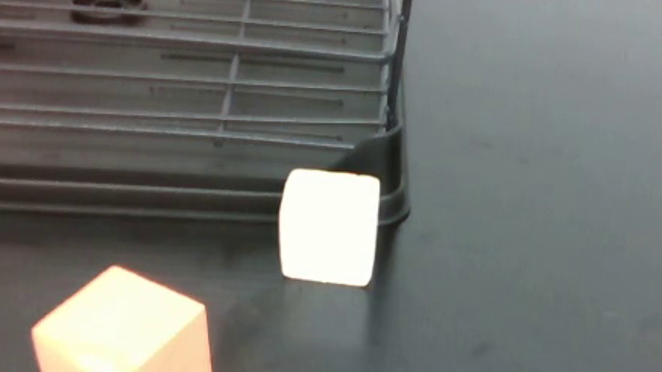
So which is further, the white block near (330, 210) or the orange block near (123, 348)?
The white block.
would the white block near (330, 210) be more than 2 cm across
Yes.
